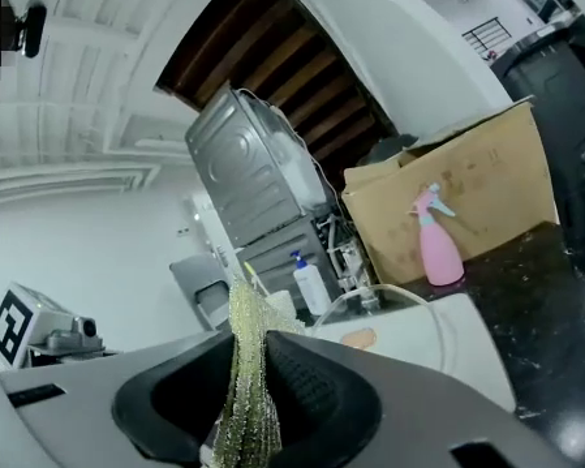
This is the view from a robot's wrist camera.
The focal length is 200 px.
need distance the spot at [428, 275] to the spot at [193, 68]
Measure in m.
around 2.02 m
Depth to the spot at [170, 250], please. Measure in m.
around 2.10 m
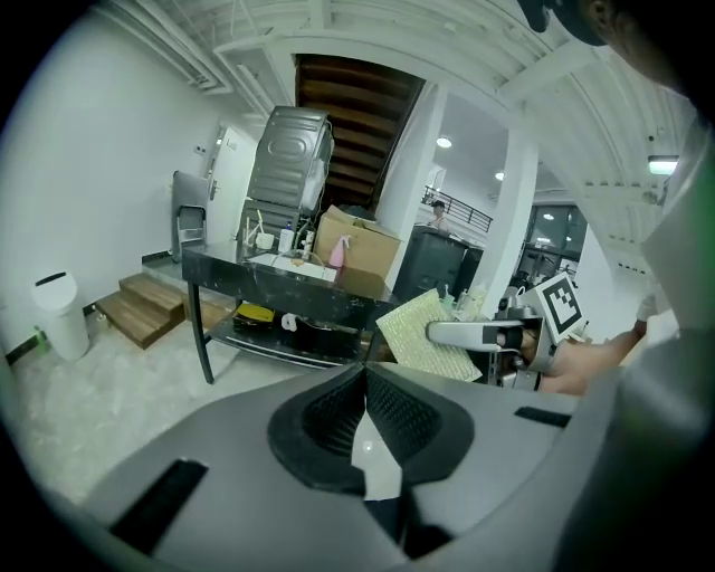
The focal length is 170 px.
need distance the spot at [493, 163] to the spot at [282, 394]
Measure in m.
around 4.59 m
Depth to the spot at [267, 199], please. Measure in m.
around 1.18 m
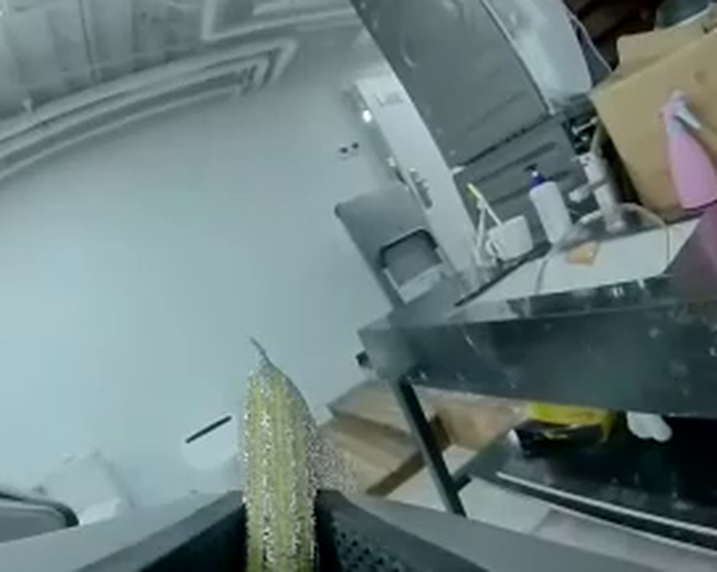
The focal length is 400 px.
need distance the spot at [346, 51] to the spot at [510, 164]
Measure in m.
around 2.53 m
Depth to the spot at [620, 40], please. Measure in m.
around 1.04 m
